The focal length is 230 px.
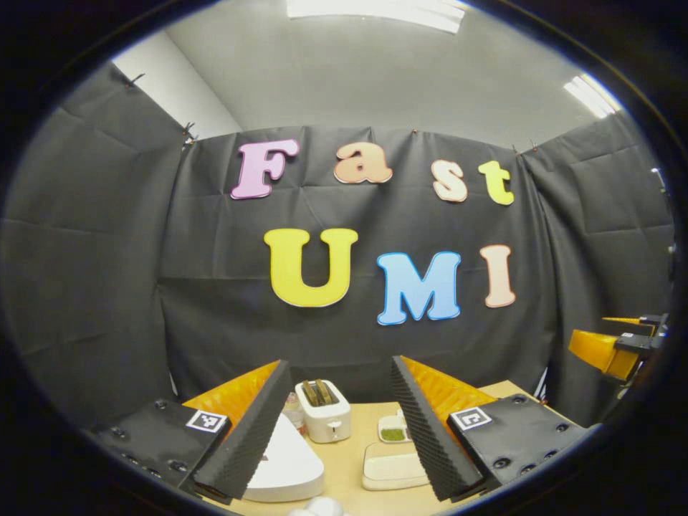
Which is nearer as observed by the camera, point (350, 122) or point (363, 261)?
point (363, 261)

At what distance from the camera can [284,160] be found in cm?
75.0

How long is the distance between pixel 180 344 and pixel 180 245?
1.430ft

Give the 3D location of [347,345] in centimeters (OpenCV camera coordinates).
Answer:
(1.5, 32.9, 70.6)

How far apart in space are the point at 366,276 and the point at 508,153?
3.226 feet

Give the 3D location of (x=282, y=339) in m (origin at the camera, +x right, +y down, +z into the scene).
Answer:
(-0.201, 0.305, 0.693)

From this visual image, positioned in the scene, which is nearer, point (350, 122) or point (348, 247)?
point (348, 247)

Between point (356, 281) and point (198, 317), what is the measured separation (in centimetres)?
58.2

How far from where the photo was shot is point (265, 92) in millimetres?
1322

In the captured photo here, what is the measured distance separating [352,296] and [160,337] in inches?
30.54

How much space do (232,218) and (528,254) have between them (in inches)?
46.68

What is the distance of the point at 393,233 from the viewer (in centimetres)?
72.9

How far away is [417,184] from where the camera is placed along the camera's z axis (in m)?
0.745

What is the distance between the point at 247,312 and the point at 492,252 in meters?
0.904

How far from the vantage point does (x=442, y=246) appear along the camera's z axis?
0.730m

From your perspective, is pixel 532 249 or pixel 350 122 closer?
pixel 532 249

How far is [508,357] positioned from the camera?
68.8cm

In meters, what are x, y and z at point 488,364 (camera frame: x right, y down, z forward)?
(0.575, 0.473, 0.679)

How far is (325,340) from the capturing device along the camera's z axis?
0.702 meters

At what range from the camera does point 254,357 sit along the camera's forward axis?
0.680 metres

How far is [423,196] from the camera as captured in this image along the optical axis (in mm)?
740
